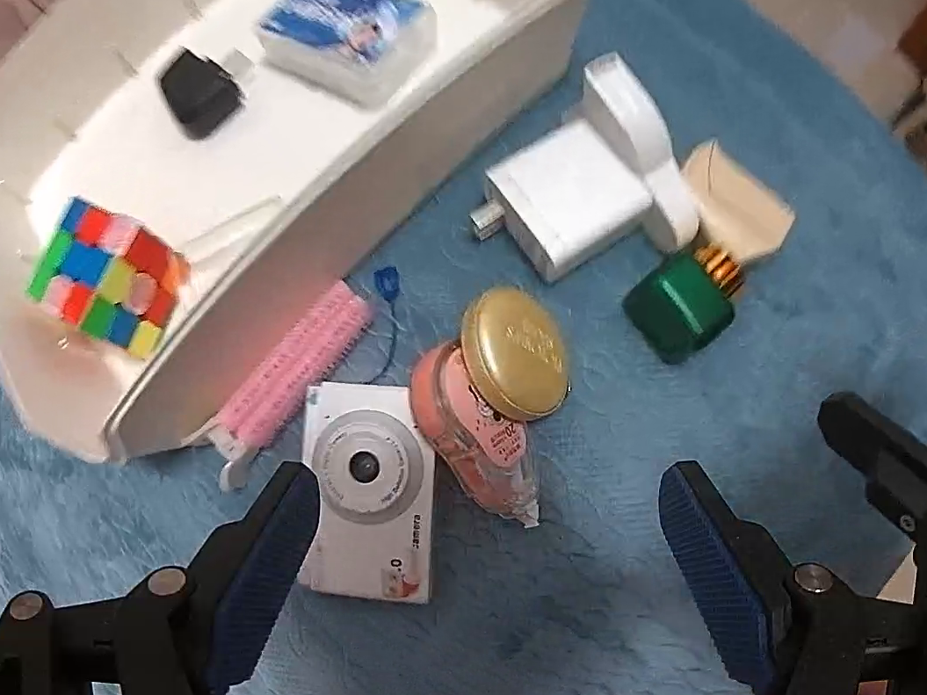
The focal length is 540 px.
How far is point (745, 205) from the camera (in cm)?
22.4
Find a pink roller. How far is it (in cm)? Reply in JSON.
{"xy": [299, 369], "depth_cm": 21.5}
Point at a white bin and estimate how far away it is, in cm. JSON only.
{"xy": [536, 31], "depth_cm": 19.3}
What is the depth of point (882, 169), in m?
0.255
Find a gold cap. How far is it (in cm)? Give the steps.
Position in the image: (514, 356)
Edge pixels: (488, 289), (540, 419)
Apparent span = √((540 − 488)² + (419 − 289)²) = 140 px
Physical span ≈ 5.4 cm
Depth = focal length × physical span / apparent span = 540 × 5.4 / 140 = 20.8 cm
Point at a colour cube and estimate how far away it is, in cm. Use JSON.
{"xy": [107, 278], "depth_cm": 19.0}
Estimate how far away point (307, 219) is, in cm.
17.0
